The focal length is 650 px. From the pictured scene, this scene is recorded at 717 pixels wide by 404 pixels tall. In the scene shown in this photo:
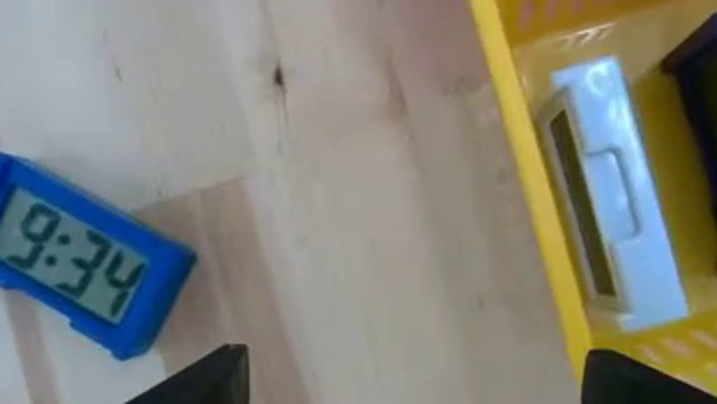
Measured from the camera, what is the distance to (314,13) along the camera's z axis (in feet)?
0.644

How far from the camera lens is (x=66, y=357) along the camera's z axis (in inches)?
7.62

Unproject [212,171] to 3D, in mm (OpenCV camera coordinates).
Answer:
(-43, -9, 195)

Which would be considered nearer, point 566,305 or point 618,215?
point 566,305

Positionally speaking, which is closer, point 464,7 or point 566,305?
point 566,305

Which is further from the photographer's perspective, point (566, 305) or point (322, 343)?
point (322, 343)

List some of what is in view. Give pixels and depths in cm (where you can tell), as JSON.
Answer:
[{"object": "blue clock", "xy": [68, 281], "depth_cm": 18.3}, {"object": "yellow tray", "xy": [678, 333]}]

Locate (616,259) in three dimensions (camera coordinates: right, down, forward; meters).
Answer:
(0.058, 0.013, 0.146)

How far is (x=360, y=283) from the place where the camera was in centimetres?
18.7

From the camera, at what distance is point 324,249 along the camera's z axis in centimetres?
18.9

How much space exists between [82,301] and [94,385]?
2.9 cm

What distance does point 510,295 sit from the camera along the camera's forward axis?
0.601 feet

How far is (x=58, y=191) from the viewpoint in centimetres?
18.4

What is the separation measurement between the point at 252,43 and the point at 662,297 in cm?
13.1

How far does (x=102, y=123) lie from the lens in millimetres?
199

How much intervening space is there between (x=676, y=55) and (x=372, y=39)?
0.082 metres

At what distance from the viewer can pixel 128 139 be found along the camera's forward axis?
0.650 feet

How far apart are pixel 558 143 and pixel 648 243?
1.27 inches
